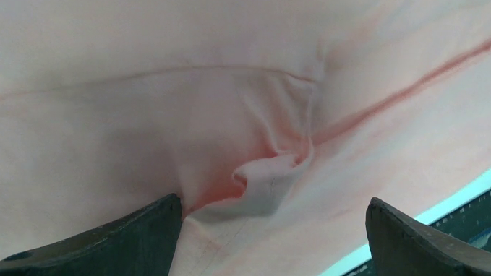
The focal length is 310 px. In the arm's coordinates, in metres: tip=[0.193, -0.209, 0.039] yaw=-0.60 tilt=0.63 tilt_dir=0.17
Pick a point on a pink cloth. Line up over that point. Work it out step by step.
Pink cloth: pixel (279, 103)
Going straight down, the gripper lands at: (255, 181)
Error right in the image ≈ 0.016 m
Error up in the image ≈ 0.039 m
Image right, in the arm's axes = (cos(yaw), sin(yaw)) = (cos(-0.60), sin(-0.60)) = (0.825, -0.565)
Image up, in the arm's axes = (-sin(yaw), cos(yaw)) = (0.565, 0.825)
Move = error right × image right + error up × image up = 0.016 × (0.825, -0.565) + 0.039 × (0.565, 0.825) = (0.035, 0.023) m
Goal = tip + move = (0.193, -0.209) + (0.035, 0.023) = (0.228, -0.186) m
Length of the move = √(0.035² + 0.023²) = 0.042 m
Lined up before the move (within 0.02 m)? 0.042 ≥ 0.02, so no
